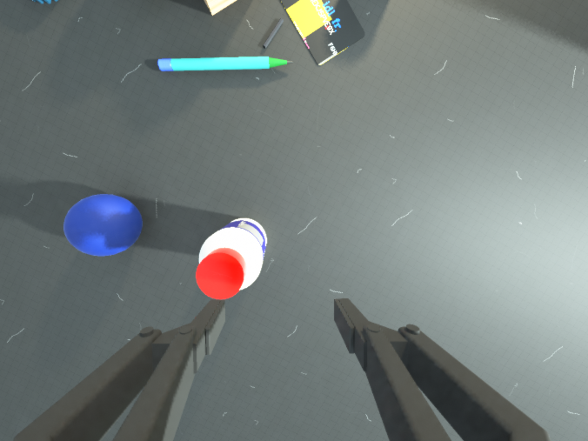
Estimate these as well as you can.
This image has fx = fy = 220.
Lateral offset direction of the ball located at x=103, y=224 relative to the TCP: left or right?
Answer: Left
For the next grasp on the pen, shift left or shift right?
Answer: Left
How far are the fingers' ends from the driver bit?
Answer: About 0.242 m
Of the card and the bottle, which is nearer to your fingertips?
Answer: The bottle
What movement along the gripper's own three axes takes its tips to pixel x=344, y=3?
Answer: Right by 0.063 m, up by 0.246 m and forward by 0.107 m
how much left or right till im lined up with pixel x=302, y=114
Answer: Right by 0.023 m
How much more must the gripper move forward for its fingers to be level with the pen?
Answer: About 0.101 m
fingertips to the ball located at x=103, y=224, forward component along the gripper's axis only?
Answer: About 0.064 m
